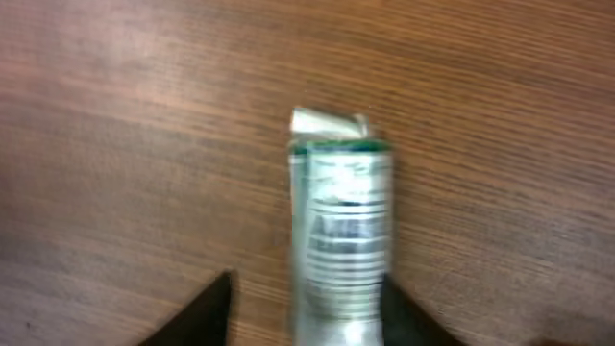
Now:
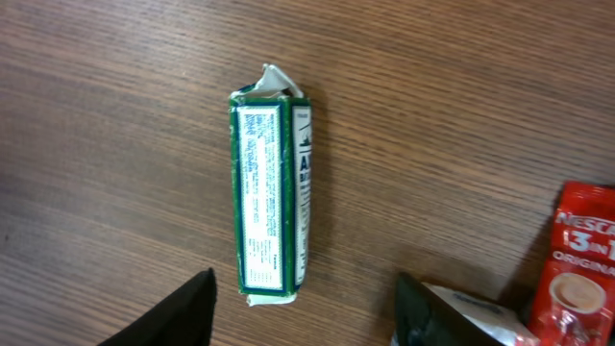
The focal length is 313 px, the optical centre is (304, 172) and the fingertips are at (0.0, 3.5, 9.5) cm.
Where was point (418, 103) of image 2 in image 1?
[564, 141]
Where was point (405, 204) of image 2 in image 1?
[551, 258]
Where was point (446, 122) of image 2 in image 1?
[599, 162]
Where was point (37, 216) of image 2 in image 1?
[74, 295]
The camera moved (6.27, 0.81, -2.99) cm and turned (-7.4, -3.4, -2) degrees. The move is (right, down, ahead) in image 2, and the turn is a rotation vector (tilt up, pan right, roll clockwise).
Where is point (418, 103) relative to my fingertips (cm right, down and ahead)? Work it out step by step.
In image 1: (564, 141)
Lens distortion: small
Without the rotation = (564, 141) rotated by (7.4, 3.4, 2) degrees = (605, 107)
Disparity in x = 605 - 418 = 187 px
Pixels from centre = 605 - 304 = 301 px
Depth = (focal length * move right - pixels from centre * move ahead) / disparity = (313 * 6.27 - 301 * (-2.99)) / 187 = (1962.51 - (-899.99)) / 187 = 2862.5 / 187 = 15.3 cm
Right of the camera = (x - centre x) * depth / focal length = (418 - 304) * 15.3 / 313 = 5.6 cm
Down from the camera = (y - centre y) * depth / focal length = (103 - 172) * 15.3 / 313 = -3.4 cm
From the fingertips = (right, down, depth) - fingertips = (5.6, -3.4, 15.3) - (0.0, 3.5, 9.5) = (5.6, -6.9, 5.8) cm
Between the fingers? no
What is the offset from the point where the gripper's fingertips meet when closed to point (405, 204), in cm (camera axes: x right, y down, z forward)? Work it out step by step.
In image 1: (551, 258)
Lens distortion: small
Without the rotation = (551, 258) rotated by (7.4, 3.4, 2) degrees = (572, 228)
Disparity in x = 572 - 405 = 167 px
Pixels from centre = 572 - 304 = 268 px
Depth = (focal length * move right - pixels from centre * move ahead) / disparity = (313 * 6.27 - 268 * (-2.99)) / 167 = (1962.51 - (-801.32)) / 167 = 2763.83 / 167 = 16.5 cm
Right of the camera = (x - centre x) * depth / focal length = (405 - 304) * 16.5 / 313 = 5.3 cm
Down from the camera = (y - centre y) * depth / focal length = (204 - 172) * 16.5 / 313 = 1.7 cm
From the fingertips = (right, down, depth) - fingertips = (5.3, 1.7, 16.5) - (0.0, 3.5, 9.5) = (5.3, -1.8, 7.0) cm
Between the fingers? no
